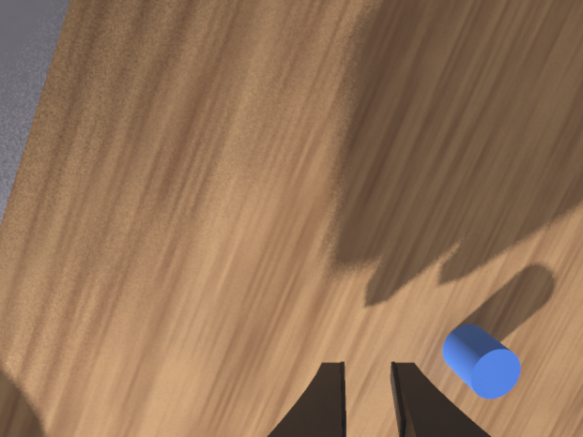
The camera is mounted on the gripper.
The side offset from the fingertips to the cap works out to four centimetres to the right.
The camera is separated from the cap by sixteen centimetres.
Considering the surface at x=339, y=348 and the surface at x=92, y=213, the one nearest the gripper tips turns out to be the surface at x=339, y=348.
